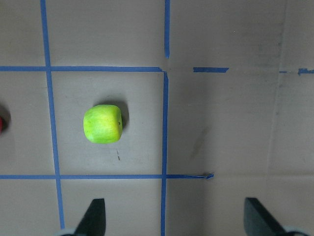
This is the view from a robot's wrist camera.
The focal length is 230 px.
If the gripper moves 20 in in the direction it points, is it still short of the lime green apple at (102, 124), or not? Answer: no
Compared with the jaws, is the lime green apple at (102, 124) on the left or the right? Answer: To line up with the lime green apple at (102, 124), the gripper must shift left.
